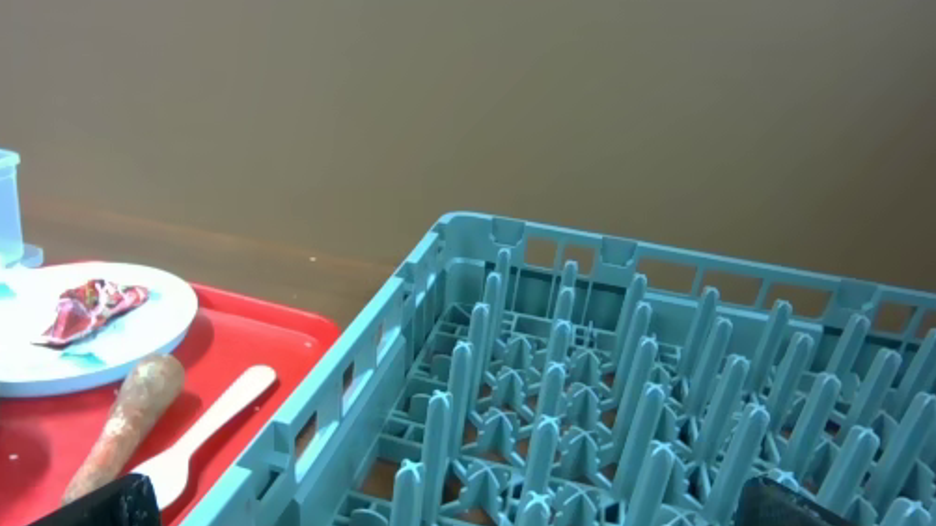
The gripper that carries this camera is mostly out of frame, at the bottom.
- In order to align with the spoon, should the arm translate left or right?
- left
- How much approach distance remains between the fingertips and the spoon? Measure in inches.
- roughly 7.4in
